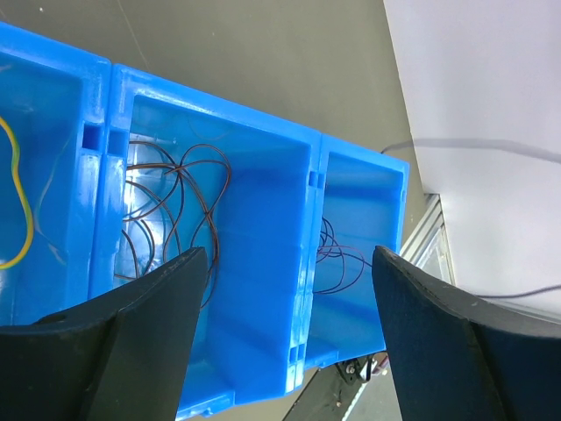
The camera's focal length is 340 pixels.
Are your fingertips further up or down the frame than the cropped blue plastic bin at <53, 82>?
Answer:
The fingertips are further down in the frame.
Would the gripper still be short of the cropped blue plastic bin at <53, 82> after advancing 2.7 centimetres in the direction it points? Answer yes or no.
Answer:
Yes.
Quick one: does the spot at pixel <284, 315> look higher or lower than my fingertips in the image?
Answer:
The spot at pixel <284, 315> is lower in the image.
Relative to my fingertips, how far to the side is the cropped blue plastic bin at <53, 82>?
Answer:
My estimate is 105 millimetres left.
